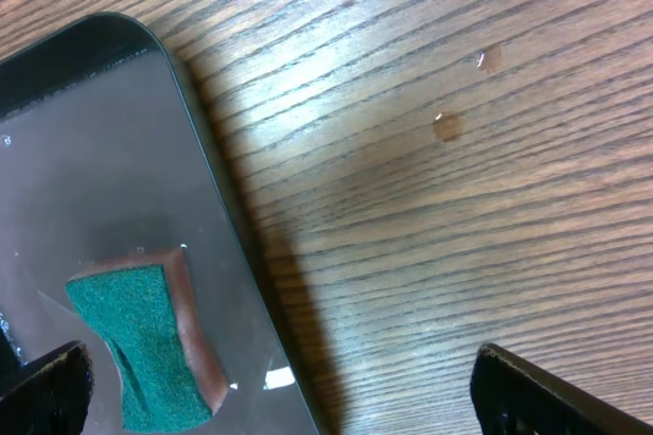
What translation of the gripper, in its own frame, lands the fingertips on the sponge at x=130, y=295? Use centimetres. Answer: Shift 7 cm to the left, 4 cm down and 9 cm forward.
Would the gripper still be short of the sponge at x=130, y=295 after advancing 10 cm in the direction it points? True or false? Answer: false
